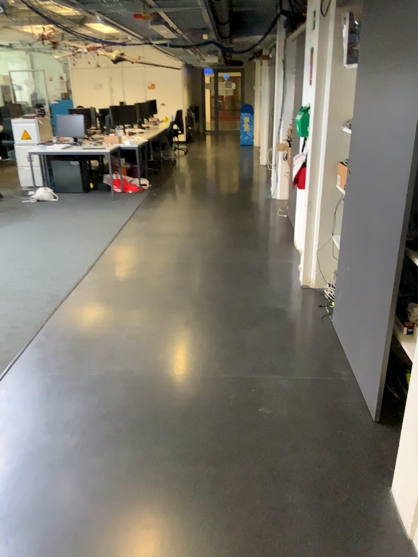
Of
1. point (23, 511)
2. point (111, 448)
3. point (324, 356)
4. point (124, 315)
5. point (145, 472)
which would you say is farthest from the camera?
point (124, 315)

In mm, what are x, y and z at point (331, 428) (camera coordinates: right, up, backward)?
(591, -752, -2232)

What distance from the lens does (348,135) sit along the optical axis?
2.67 metres

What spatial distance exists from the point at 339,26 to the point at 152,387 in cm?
244

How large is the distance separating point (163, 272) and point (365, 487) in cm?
266

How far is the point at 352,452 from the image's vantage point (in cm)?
209

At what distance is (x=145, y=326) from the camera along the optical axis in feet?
10.7

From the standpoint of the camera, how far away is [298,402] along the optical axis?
242 centimetres

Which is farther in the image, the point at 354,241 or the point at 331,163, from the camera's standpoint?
the point at 331,163

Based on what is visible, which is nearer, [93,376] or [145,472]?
[145,472]

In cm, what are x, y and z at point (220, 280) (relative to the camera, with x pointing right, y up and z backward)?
(10, -7, -396)

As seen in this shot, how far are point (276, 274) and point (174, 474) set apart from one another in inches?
93.1

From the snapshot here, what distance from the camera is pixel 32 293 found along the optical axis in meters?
3.77

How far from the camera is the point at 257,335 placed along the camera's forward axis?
309 cm

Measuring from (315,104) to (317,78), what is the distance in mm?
177

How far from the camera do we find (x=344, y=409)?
2.36 metres

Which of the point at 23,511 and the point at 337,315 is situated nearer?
the point at 23,511

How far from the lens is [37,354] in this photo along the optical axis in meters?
2.90

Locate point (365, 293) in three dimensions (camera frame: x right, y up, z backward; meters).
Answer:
(0.78, -0.11, -2.31)

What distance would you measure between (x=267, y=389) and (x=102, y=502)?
3.44ft

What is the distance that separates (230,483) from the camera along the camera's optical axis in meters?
1.95

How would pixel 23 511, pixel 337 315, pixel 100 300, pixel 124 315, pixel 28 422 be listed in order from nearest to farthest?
pixel 23 511 → pixel 28 422 → pixel 337 315 → pixel 124 315 → pixel 100 300

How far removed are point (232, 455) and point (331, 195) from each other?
75.1 inches
